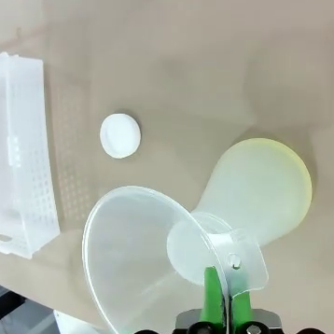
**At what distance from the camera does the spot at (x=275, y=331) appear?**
10.3 cm

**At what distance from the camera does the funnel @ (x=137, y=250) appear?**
19.4 cm

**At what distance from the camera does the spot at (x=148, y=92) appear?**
39.0 cm

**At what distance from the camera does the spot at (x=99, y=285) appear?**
18.8 cm

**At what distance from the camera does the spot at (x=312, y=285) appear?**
33.6 cm

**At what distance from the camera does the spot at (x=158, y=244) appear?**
19.9 cm

